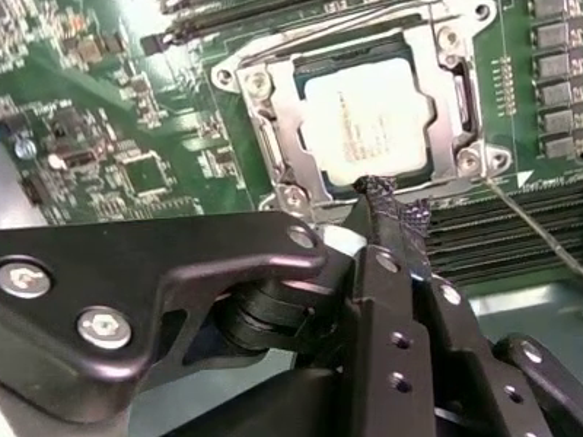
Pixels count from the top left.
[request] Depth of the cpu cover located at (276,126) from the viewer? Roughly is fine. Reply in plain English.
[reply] Its depth is about 220 mm.
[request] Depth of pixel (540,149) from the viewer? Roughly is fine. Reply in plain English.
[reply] Its depth is about 218 mm.
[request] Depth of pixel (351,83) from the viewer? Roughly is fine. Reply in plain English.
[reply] Its depth is about 207 mm.
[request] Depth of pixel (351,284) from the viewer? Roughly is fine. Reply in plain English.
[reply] Its depth is about 109 mm.
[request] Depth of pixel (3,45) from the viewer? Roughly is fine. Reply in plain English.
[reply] Its depth is about 223 mm.
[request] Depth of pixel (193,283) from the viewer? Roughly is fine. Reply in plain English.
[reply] Its depth is about 91 mm.
